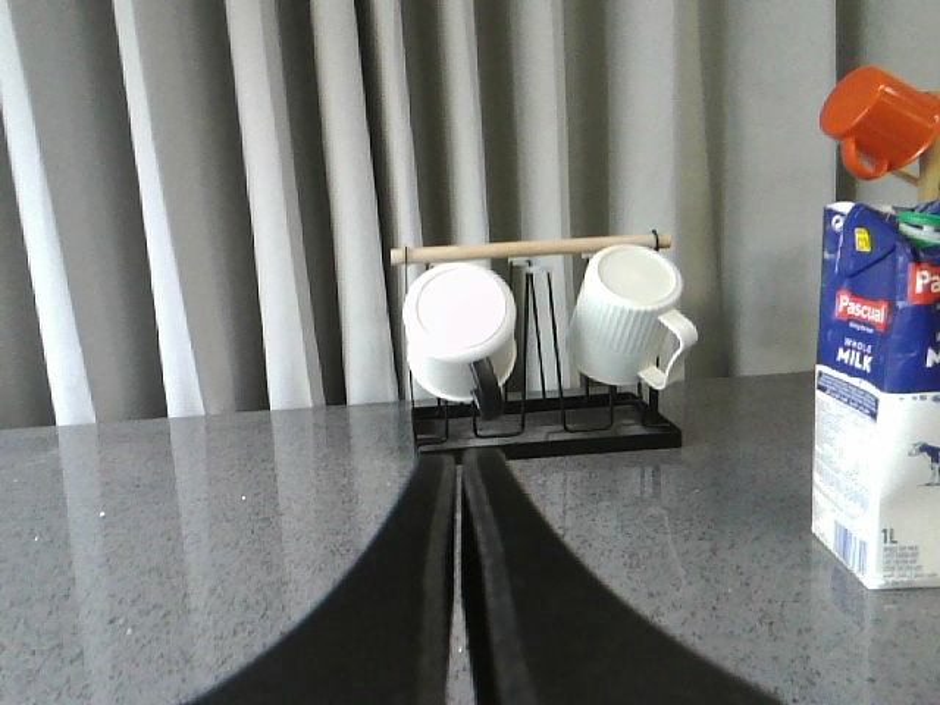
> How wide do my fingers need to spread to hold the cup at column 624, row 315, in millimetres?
96
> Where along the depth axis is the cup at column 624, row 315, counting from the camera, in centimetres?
55.9
